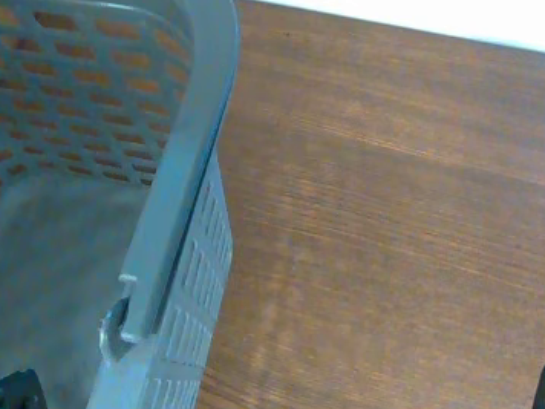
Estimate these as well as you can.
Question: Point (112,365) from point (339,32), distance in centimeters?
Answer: 46.8 centimetres.

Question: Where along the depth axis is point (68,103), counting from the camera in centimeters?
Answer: 35.6 centimetres.

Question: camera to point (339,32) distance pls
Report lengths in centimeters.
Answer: 54.7 centimetres.

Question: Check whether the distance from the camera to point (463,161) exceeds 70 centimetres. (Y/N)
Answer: N.

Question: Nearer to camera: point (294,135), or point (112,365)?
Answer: Point (112,365).

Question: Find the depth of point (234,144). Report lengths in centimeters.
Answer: 51.1 centimetres.

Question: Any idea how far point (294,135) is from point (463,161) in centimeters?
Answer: 16.8 centimetres.

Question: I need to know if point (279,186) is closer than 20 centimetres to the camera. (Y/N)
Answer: N.

